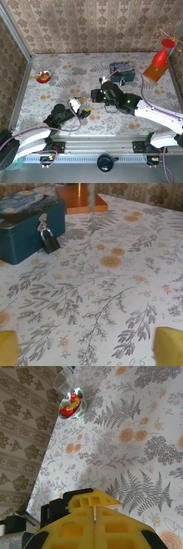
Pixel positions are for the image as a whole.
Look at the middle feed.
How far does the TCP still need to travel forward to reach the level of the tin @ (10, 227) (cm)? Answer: 27.7 cm or so.
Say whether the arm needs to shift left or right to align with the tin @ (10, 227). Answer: The answer is left.
